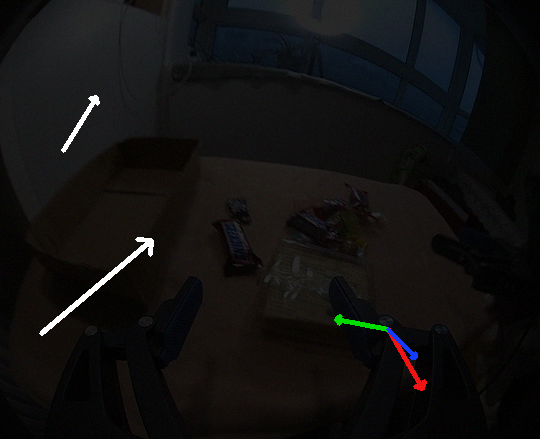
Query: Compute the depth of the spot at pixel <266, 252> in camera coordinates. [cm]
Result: 24.4 cm
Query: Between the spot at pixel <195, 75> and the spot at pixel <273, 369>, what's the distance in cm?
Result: 82.9 cm
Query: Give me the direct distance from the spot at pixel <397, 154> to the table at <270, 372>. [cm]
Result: 107.9 cm
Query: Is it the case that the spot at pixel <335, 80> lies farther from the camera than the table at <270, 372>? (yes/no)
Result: Yes
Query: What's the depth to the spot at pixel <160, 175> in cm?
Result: 31.9 cm
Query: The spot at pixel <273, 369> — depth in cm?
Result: 14.5 cm
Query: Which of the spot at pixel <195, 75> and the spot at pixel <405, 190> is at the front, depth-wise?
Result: The spot at pixel <405, 190>
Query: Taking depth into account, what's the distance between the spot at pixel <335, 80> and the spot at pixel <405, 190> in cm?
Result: 126.5 cm
